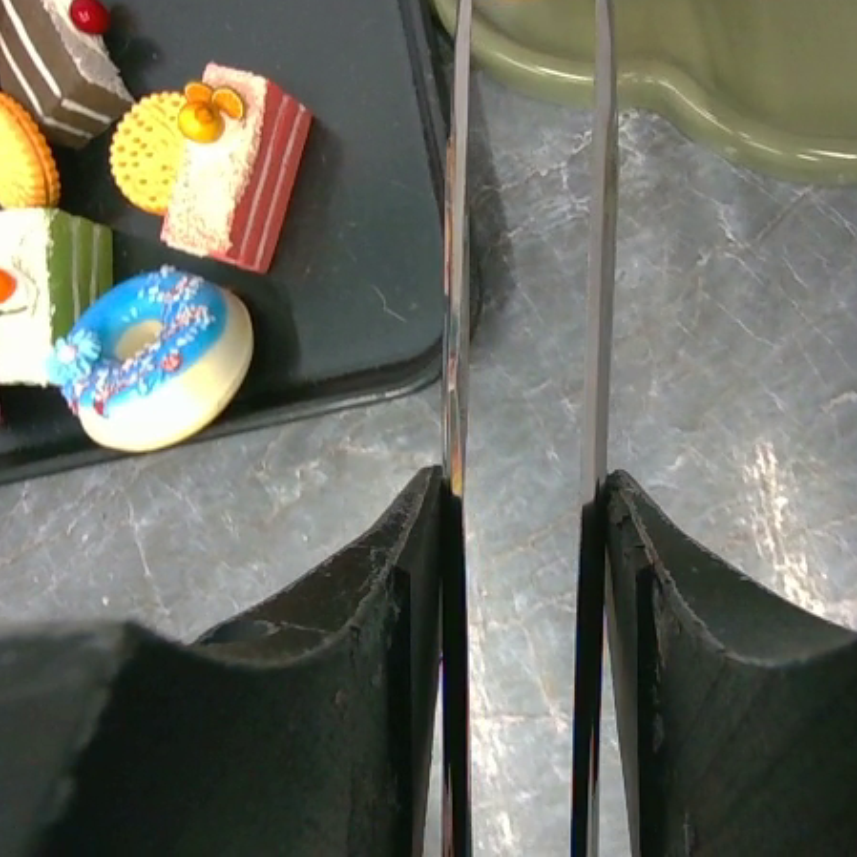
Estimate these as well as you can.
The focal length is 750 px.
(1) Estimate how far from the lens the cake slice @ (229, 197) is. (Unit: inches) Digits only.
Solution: 10.3
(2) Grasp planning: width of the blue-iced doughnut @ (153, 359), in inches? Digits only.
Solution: 2.6
